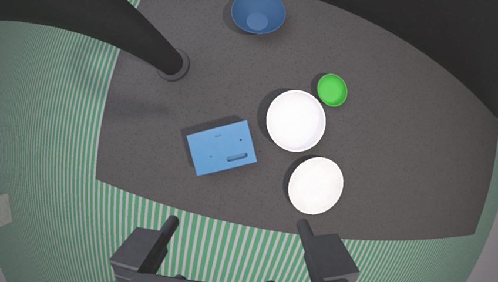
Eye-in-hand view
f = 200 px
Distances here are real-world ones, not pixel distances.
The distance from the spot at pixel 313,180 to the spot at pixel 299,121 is 6.3 inches.
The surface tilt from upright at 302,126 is 88 deg.
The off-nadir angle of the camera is 4 deg.
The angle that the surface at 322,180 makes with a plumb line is 90 deg.
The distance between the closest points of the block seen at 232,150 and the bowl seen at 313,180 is 3.9 inches.
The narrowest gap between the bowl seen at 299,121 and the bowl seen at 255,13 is 6.0 inches.
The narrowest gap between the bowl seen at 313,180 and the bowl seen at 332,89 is 5.3 inches.
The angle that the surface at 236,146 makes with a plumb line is 90 deg.
